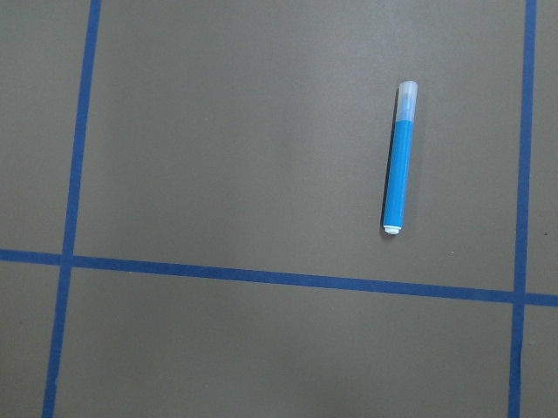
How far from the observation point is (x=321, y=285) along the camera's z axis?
349 mm

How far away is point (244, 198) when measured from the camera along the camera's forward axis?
35.5 centimetres

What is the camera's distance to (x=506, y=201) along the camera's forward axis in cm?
35.2

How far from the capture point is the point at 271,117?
0.361 meters

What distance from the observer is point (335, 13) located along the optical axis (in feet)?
1.209

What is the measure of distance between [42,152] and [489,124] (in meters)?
0.401

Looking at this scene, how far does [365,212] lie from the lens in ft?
1.157

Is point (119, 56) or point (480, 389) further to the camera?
point (119, 56)

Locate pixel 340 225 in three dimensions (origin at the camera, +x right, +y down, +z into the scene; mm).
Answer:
(54, 15, 352)

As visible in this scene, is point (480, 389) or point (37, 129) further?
point (37, 129)

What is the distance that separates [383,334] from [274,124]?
20.7 centimetres

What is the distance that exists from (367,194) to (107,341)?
259 millimetres

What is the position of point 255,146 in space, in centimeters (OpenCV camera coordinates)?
(-2.1, -5.4, 35.9)

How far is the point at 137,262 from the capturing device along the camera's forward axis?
0.352 m

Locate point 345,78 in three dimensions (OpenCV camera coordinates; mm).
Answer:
(60, -116, 363)

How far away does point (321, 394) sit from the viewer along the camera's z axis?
34.1cm

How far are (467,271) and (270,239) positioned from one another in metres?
0.173

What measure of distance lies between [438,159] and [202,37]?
0.788 feet

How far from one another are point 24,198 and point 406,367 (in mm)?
365

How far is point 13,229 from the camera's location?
35.6cm
